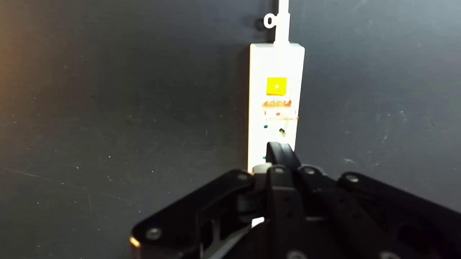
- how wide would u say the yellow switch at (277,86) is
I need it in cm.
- The true width of the yellow switch at (277,86) is 2.1cm.
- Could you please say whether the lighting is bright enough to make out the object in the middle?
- Yes, the object in the middle is well lit and easy to make out.
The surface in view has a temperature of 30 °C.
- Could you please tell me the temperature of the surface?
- The surface has a temperature of 30 °C.
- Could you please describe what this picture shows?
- A black gripper reaches over a white object that has a yellow square on it and a narrow piece extending from its top end, lying on a dark, lightly scuffed surface.
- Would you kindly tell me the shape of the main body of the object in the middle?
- It is a long, narrow rectangle.
